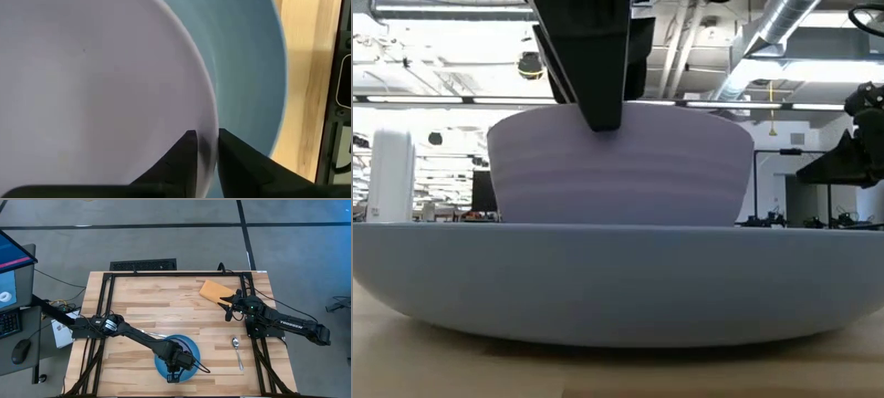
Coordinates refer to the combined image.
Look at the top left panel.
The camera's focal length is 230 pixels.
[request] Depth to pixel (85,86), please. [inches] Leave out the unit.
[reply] 5.9
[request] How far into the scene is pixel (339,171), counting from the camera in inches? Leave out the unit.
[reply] 8.3
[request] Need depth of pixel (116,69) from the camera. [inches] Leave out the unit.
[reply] 5.6
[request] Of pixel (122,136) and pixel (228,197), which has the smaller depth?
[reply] pixel (228,197)
